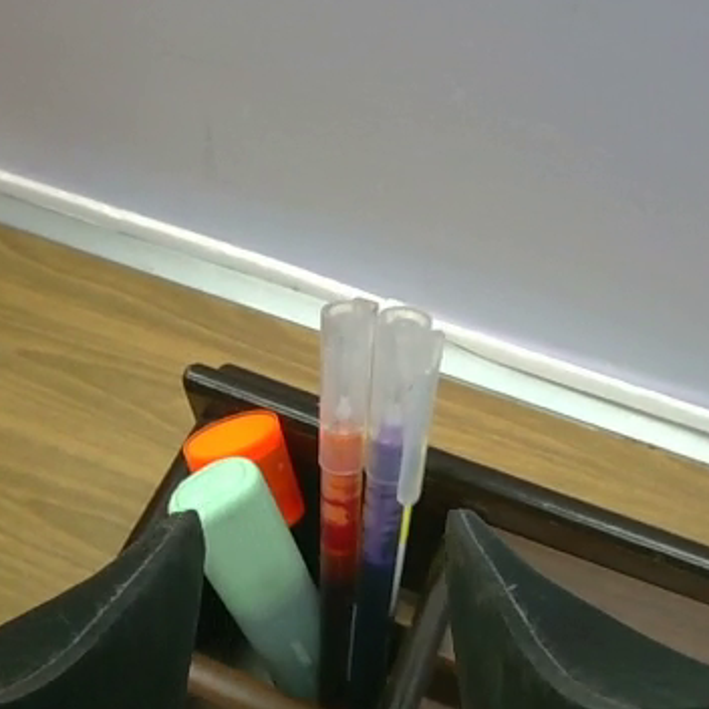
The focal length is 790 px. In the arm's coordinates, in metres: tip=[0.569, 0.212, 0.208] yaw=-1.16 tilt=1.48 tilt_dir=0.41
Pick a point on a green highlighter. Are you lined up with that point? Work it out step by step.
Green highlighter: pixel (256, 573)
Where the gripper would land if lowered straight down: (325, 676)
Offset right in the image ≈ -0.017 m
Offset up in the image ≈ 0.013 m
Image right, in the arm's axes = (cos(yaw), sin(yaw)) = (cos(-1.16), sin(-1.16)) = (0.399, -0.917)
Image up, in the arm's axes = (-sin(yaw), cos(yaw)) = (0.917, 0.399)
Move = offset right · image right + offset up · image up = -0.017 · (0.399, -0.917) + 0.013 · (0.917, 0.399) = (0.005, 0.021) m
Target = tip + move = (0.569, 0.212) + (0.005, 0.021) = (0.574, 0.233) m
Length of the move = √(0.005² + 0.021²) = 0.022 m
Lined up (within 0.02 m)? 0.022 ≥ 0.02, so no
